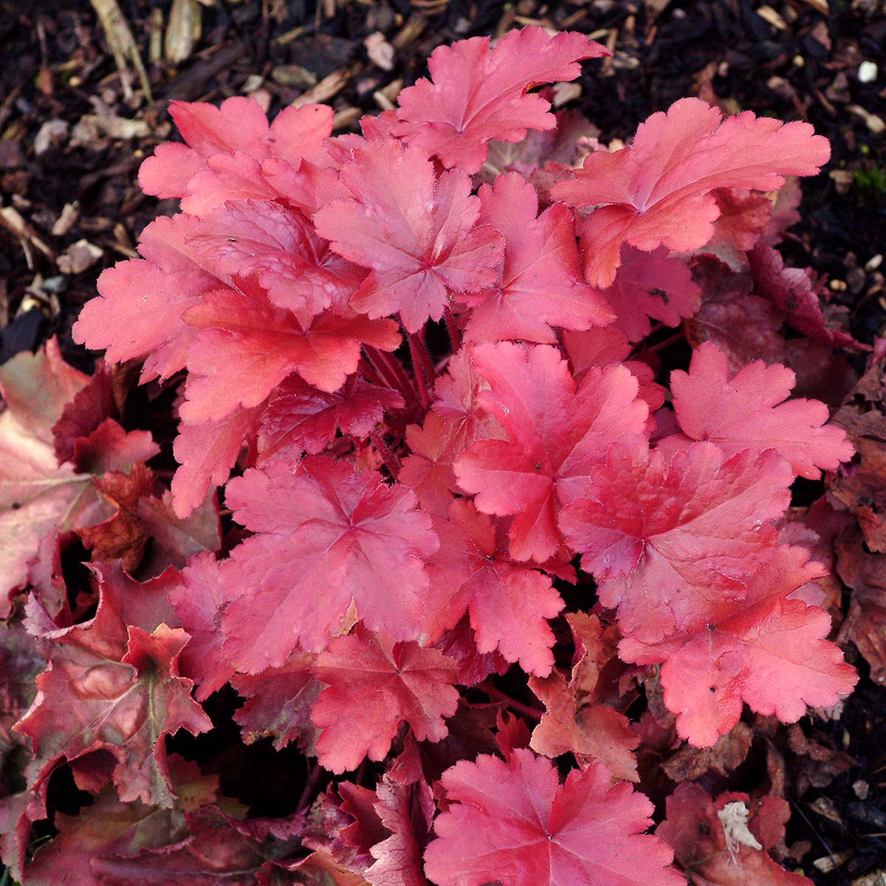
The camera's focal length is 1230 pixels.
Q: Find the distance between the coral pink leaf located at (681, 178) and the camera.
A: 38.8 centimetres
